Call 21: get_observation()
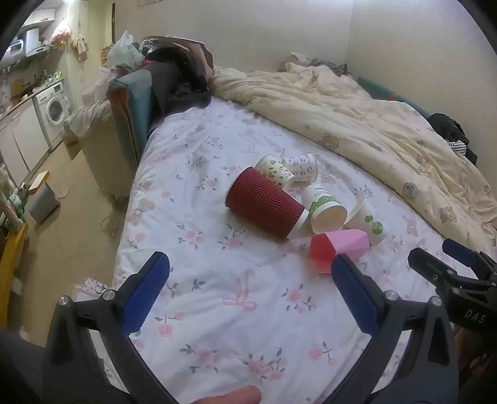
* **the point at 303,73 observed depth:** 1082 millimetres
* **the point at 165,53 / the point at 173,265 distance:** 1097 millimetres
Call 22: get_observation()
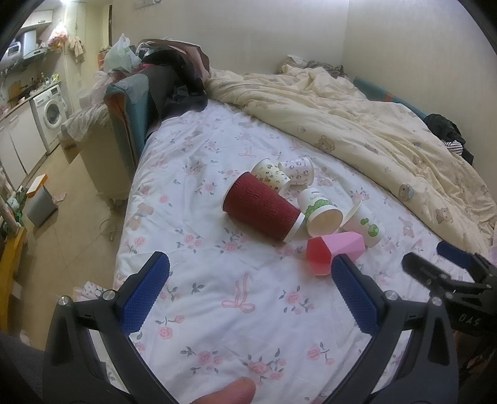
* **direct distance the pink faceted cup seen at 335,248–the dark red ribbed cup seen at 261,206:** 133 millimetres
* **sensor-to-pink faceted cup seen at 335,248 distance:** 256 millimetres
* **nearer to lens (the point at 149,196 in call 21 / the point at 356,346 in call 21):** The point at 356,346 in call 21
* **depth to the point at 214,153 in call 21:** 478 millimetres
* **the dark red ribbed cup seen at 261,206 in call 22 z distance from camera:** 306 millimetres
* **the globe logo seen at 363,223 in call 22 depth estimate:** 311 millimetres
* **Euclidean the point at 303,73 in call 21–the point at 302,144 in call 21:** 902 millimetres
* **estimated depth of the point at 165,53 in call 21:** 758 millimetres
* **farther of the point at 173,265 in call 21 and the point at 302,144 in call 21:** The point at 302,144 in call 21
